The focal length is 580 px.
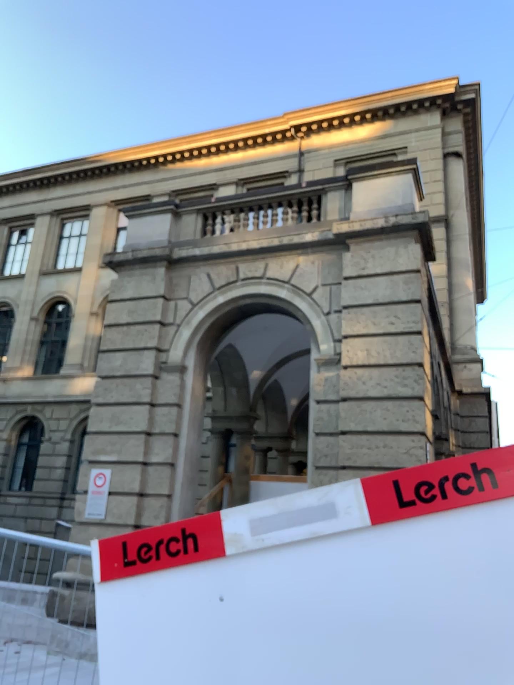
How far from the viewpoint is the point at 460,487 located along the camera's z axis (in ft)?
5.76

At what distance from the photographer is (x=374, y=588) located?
1767 millimetres

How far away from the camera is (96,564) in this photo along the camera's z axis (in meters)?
2.07

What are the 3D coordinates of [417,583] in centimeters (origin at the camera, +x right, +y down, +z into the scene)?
(49, 75, 173)

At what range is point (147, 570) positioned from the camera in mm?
1999

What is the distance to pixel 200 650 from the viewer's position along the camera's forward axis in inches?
74.0

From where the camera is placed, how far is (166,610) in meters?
1.96

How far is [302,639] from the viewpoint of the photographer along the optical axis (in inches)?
70.5

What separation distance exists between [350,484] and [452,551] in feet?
1.17

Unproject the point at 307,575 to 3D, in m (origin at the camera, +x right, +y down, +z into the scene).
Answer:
(0.17, 0.77, 1.85)

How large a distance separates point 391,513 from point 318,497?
0.23 m

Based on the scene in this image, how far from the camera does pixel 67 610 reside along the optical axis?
2408 mm

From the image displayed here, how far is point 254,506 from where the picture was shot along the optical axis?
197 cm

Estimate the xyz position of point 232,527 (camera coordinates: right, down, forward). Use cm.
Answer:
(-8, 65, 196)
